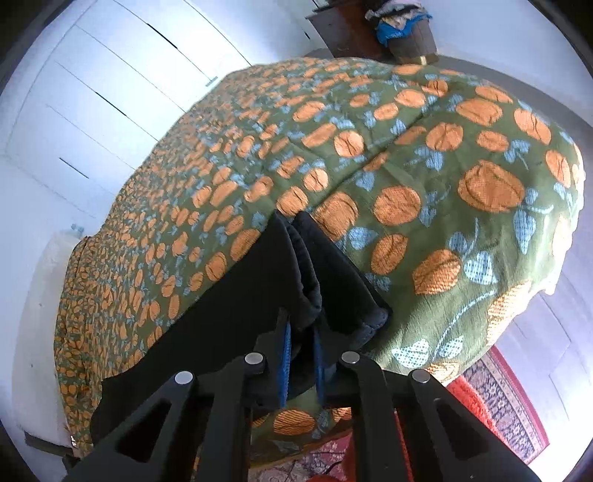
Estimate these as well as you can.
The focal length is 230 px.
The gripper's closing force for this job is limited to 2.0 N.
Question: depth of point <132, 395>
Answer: The estimated depth of point <132, 395> from the camera is 24.6 centimeters.

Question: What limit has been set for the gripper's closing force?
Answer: 2.0 N.

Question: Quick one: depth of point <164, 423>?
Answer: Along the camera's viewing axis, point <164, 423> is 4.3 centimeters out.

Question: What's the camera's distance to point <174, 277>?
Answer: Relative to the camera, point <174, 277> sits at a depth of 32.6 centimeters.

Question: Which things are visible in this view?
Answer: A bed with a patterned cover, dark cloth, gripper, rug, bin and wooden furniture.

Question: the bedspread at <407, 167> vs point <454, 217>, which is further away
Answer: Ranking the bedspread at <407, 167> and point <454, 217> by depth, the farther comes out as the bedspread at <407, 167>.

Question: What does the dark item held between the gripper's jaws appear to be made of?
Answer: It appears to be made of soft, dark fabric.

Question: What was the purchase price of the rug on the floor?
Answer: The photo cannot show that.

